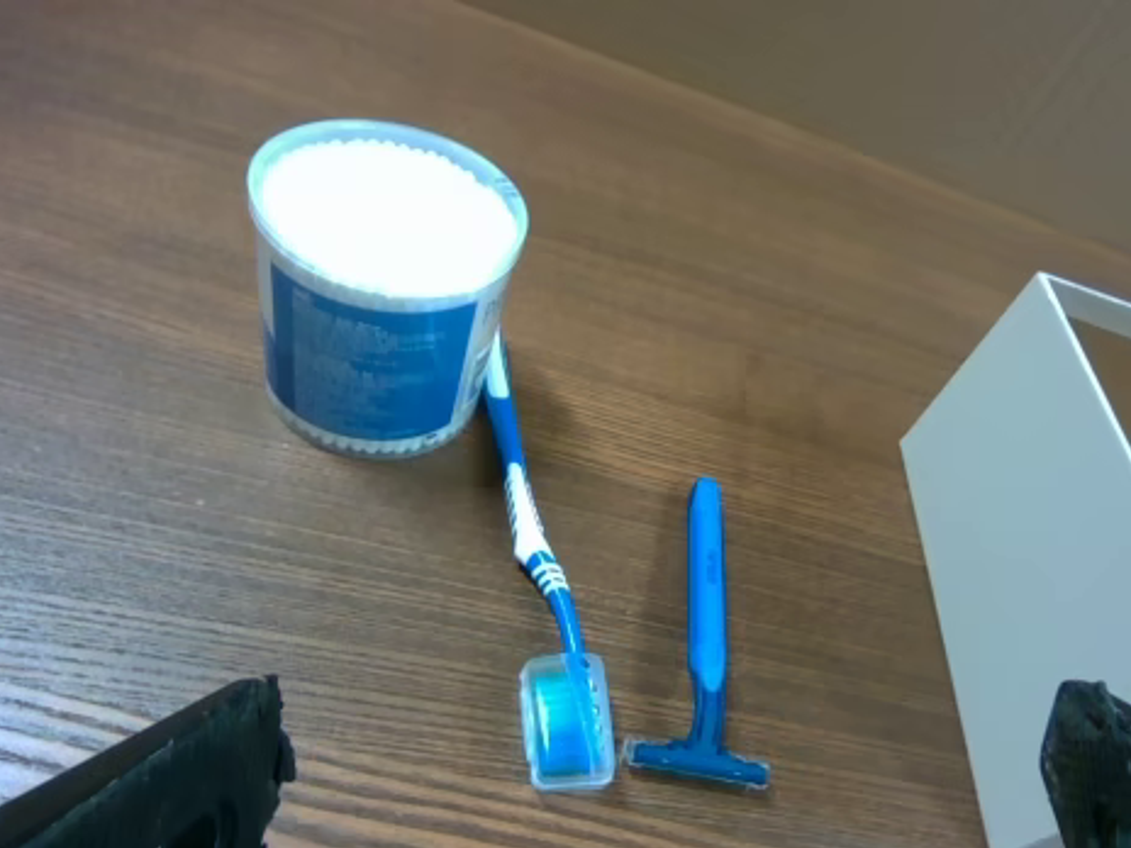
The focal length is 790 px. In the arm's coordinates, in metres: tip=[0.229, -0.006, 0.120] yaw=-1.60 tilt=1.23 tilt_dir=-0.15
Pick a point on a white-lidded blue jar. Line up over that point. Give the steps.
White-lidded blue jar: pixel (383, 288)
Going straight down, the gripper lands: below the picture
Error right in the picture: about -0.062 m
Error up in the picture: about 0.137 m
Picture right, in the arm's axes = (cos(yaw), sin(yaw)) = (cos(-1.60), sin(-1.60)) = (-0.029, -1.000)
Picture up, in the arm's axes = (-sin(yaw), cos(yaw)) = (1.000, -0.029)
Move = error right * picture right + error up * picture up = -0.062 * (-0.029, -1.000) + 0.137 * (1.000, -0.029) = (0.139, 0.058) m
Target = tip + move = (0.229, -0.006) + (0.139, 0.058) = (0.368, 0.052) m
Length of the move = sqrt(0.139^2 + 0.058^2) = 0.151 m
Lined up already (within 0.02 m)? 0.151 >= 0.02, so no
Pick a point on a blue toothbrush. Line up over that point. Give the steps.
Blue toothbrush: pixel (532, 534)
Going straight down, the gripper lands: below the picture
Error right in the picture: about -0.003 m
Error up in the picture: about 0.117 m
Picture right, in the arm's axes = (cos(yaw), sin(yaw)) = (cos(-1.60), sin(-1.60)) = (-0.029, -1.000)
Picture up, in the arm's axes = (-sin(yaw), cos(yaw)) = (1.000, -0.029)
Move = error right * picture right + error up * picture up = -0.003 * (-0.029, -1.000) + 0.117 * (1.000, -0.029) = (0.117, 0.000) m
Target = tip + move = (0.229, -0.006) + (0.117, 0.000) = (0.346, -0.006) m
Length of the move = sqrt(0.117^2 + 0.000^2) = 0.117 m
Lined up already (within 0.02 m)? 0.117 >= 0.02, so no
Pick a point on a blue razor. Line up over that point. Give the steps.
Blue razor: pixel (705, 639)
Going straight down, the gripper lands: below the picture
Error right in the picture: about 0.055 m
Error up in the picture: about 0.088 m
Picture right, in the arm's axes = (cos(yaw), sin(yaw)) = (cos(-1.60), sin(-1.60)) = (-0.029, -1.000)
Picture up, in the arm's axes = (-sin(yaw), cos(yaw)) = (1.000, -0.029)
Move = error right * picture right + error up * picture up = 0.055 * (-0.029, -1.000) + 0.088 * (1.000, -0.029) = (0.086, -0.058) m
Target = tip + move = (0.229, -0.006) + (0.086, -0.058) = (0.315, -0.064) m
Length of the move = sqrt(0.086^2 + (-0.058)^2) = 0.104 m
Lined up already (within 0.02 m)? 0.104 >= 0.02, so no
